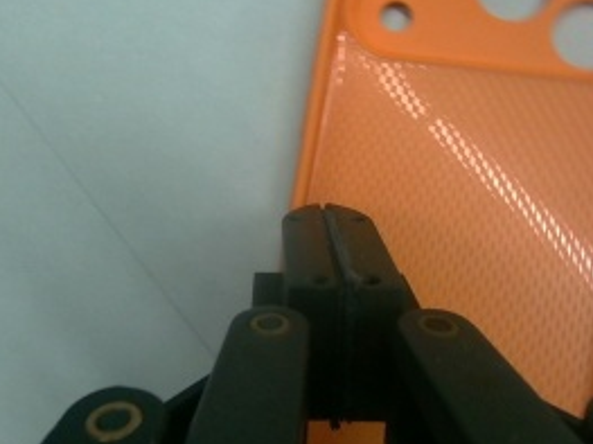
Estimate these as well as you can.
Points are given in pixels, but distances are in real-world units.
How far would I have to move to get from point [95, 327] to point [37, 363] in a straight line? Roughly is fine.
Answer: 0.02m.
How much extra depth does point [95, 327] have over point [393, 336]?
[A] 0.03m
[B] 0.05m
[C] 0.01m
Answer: B
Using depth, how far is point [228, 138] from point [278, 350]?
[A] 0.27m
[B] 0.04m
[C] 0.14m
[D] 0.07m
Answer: D
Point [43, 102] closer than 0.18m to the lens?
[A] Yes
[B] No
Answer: A
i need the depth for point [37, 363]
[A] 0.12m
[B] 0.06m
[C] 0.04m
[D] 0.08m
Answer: A
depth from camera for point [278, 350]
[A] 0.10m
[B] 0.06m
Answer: B
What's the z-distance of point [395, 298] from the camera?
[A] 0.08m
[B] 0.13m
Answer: A
